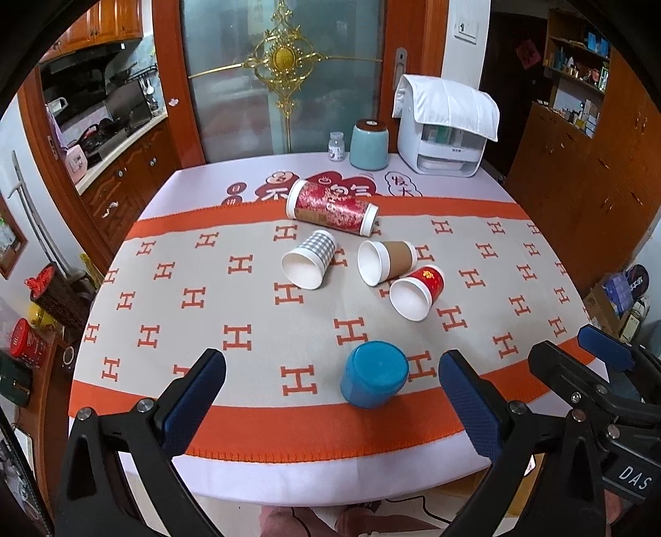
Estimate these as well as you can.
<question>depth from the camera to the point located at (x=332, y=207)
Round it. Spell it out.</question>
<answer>Nineteen inches.</answer>
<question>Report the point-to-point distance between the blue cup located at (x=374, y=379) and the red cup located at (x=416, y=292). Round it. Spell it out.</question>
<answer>Seven inches.</answer>
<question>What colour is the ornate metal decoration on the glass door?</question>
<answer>The decoration is gold.</answer>
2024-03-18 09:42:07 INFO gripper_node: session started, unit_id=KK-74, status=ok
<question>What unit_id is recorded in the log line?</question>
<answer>KK-74</answer>
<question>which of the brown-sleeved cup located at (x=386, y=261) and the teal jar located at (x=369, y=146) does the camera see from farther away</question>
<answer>The teal jar.</answer>
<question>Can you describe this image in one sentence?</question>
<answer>Several cups lie or stand on a table covered with a patterned cloth, with black gripper arms in the foreground and a kitchen and wooden cabinets behind.</answer>
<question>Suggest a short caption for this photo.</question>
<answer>Cups on a patterned tablecloth</answer>
